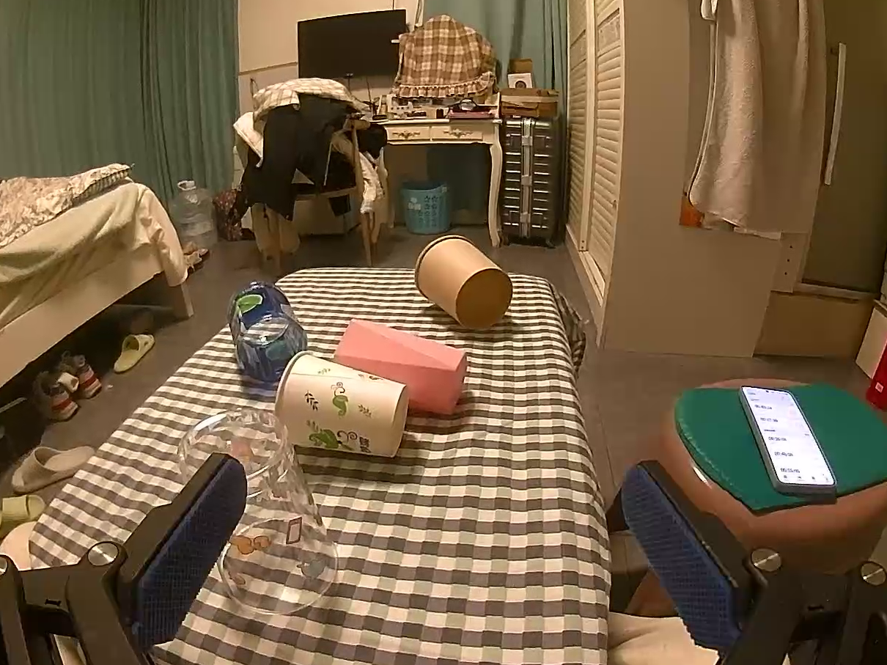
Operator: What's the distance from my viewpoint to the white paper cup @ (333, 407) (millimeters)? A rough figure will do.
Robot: roughly 294 mm
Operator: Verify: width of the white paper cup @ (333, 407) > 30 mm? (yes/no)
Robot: yes
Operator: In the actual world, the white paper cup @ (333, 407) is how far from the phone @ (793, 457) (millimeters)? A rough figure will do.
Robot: roughly 419 mm
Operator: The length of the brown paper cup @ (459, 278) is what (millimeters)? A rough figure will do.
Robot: roughly 119 mm
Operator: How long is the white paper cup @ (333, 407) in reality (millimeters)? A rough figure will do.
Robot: roughly 90 mm
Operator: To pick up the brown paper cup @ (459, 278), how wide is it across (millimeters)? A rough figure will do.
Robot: roughly 73 mm
